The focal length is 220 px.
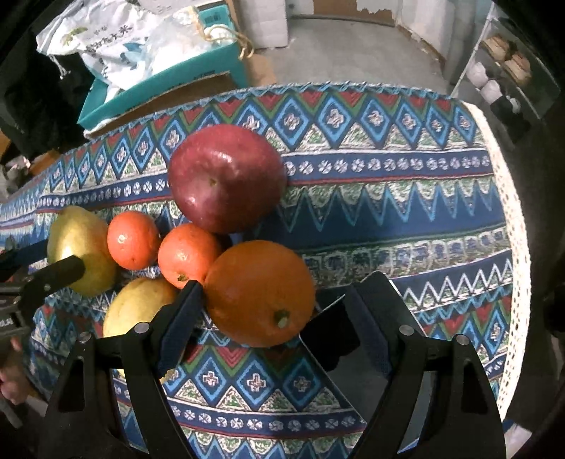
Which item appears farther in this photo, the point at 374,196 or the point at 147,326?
the point at 374,196

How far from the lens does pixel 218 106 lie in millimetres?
170

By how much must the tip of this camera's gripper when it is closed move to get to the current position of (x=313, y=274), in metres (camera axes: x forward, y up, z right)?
(0.021, 0.004, 0.027)

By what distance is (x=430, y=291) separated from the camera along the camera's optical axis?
12.8cm

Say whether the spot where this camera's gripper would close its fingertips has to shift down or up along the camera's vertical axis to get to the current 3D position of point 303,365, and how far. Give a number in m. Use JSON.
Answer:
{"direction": "down", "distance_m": 0.062}

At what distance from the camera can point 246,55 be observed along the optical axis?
289 mm

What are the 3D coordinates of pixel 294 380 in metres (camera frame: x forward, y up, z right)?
(0.130, -0.111, 0.016)

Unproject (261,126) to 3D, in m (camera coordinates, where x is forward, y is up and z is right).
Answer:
(0.166, 0.084, -0.010)

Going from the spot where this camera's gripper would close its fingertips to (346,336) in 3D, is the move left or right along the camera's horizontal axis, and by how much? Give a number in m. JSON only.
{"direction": "right", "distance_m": 0.048}

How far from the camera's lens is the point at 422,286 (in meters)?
0.13

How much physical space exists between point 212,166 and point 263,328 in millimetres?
87

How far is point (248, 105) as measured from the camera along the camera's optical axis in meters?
0.17

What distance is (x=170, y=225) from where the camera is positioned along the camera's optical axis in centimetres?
17.1

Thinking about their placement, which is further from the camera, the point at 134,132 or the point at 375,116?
the point at 134,132

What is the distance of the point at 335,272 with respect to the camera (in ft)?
0.48

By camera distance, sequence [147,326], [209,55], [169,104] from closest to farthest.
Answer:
1. [147,326]
2. [209,55]
3. [169,104]

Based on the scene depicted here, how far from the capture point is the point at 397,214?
149 millimetres

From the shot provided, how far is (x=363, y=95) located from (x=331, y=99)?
0.105 ft

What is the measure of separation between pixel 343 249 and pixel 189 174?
4.47 inches

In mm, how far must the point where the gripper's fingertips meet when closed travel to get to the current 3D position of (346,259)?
56

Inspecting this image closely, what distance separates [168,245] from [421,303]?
7.16 inches

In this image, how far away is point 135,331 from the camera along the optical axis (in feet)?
0.22

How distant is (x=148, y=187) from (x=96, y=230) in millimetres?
64

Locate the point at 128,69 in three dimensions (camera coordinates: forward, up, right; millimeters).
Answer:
(280, 326, -297)

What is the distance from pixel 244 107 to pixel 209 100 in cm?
3.7

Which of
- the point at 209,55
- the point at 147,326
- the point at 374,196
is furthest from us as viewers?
the point at 209,55

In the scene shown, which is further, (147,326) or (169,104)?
(169,104)
